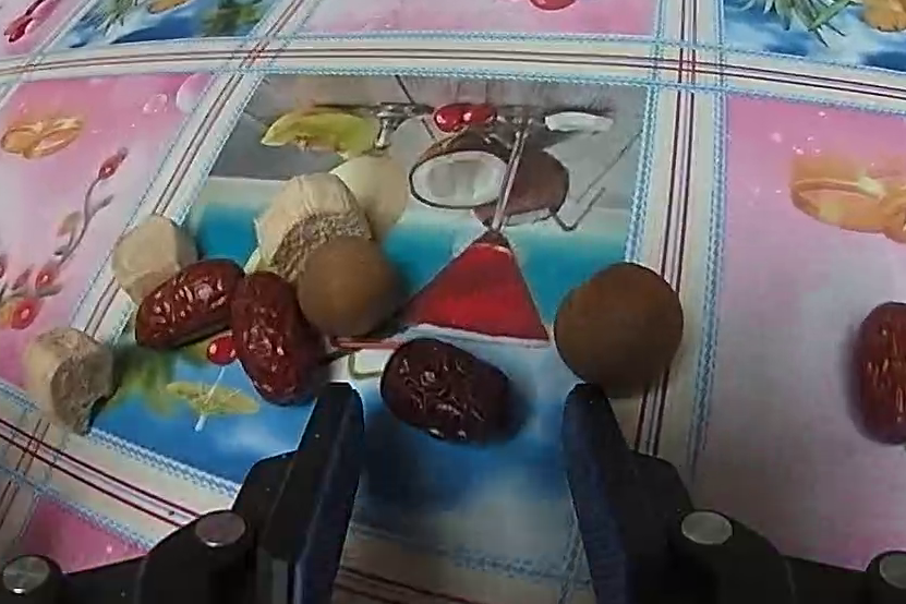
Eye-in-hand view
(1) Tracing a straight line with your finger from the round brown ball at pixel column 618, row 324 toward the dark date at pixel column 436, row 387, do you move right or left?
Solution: left
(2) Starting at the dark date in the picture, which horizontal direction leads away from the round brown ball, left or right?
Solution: left
